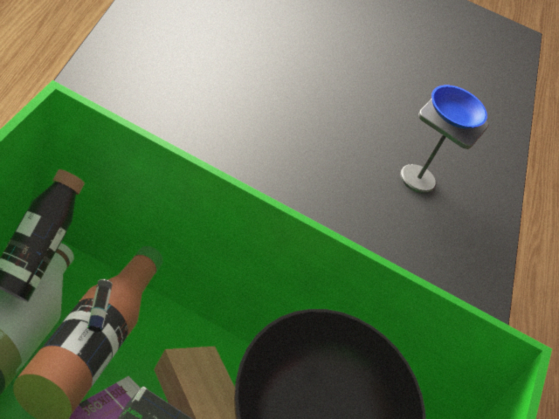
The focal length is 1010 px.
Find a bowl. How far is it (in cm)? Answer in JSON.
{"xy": [458, 106], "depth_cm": 144.5}
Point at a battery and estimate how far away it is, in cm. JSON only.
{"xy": [100, 305], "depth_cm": 96.3}
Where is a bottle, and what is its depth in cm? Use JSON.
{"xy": [83, 346], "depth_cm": 94.6}
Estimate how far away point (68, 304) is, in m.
1.161
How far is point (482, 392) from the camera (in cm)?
111.3
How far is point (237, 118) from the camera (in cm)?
148.3
